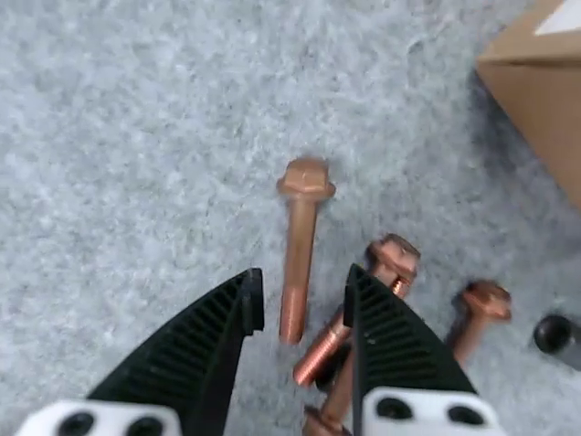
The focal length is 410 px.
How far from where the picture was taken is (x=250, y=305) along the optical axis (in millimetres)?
119

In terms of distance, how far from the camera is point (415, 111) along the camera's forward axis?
0.497ft

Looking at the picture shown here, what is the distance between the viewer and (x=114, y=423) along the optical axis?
73 millimetres

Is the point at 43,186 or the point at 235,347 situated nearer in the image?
the point at 235,347

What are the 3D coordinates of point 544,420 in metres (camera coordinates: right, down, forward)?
(0.131, 0.104, 0.217)

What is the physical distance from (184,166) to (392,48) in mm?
83

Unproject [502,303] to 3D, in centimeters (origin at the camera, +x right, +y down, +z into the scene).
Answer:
(8.5, 3.4, 17.0)

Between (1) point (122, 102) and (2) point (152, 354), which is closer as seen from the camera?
(2) point (152, 354)

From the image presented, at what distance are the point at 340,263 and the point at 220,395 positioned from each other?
0.08 meters

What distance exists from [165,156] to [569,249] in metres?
0.17

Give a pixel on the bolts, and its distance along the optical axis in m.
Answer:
(300,264), 0.154 m

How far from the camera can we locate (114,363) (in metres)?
0.17

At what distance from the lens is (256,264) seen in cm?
16.2

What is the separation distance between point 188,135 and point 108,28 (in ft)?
0.13

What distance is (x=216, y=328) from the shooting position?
10.6 centimetres

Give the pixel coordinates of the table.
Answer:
(136, 136)

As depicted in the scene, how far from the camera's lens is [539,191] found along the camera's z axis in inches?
6.72

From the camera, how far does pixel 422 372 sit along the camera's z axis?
0.287 feet
